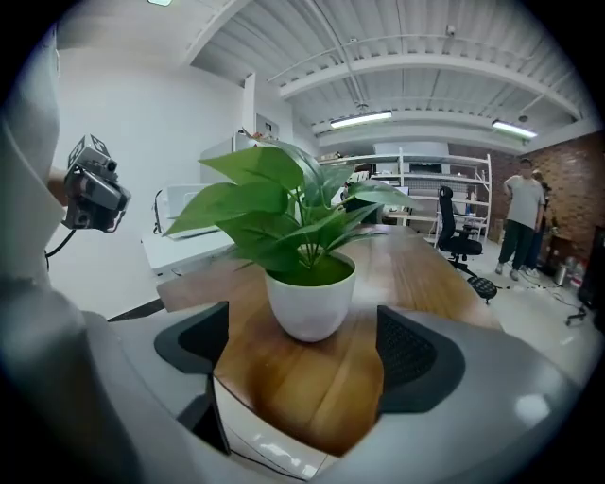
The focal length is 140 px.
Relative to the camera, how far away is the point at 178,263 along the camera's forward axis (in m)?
0.313

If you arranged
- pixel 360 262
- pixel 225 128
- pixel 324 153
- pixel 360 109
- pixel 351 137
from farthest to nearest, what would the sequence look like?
pixel 324 153, pixel 351 137, pixel 360 109, pixel 225 128, pixel 360 262

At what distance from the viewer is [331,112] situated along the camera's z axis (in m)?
2.471

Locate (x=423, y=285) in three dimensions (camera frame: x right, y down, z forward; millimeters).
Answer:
(231, 89, 216)

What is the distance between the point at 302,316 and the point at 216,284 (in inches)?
8.46

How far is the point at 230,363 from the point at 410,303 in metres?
0.251

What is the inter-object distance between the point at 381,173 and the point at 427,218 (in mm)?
1264

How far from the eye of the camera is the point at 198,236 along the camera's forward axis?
59.9cm

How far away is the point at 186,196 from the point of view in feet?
1.788

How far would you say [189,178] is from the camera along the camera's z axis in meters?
1.160

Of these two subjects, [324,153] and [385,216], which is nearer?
[385,216]

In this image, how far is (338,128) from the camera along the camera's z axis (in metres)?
2.946

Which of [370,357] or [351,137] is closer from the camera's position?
[370,357]

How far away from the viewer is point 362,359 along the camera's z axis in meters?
0.112

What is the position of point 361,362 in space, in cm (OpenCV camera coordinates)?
(6.0, 12.3, 10.9)

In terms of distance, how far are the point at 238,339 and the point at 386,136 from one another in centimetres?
403.6

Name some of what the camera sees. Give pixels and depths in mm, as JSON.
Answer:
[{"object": "green leafy potted plant", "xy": [309, 289], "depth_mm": 110}]

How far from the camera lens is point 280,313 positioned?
0.430ft
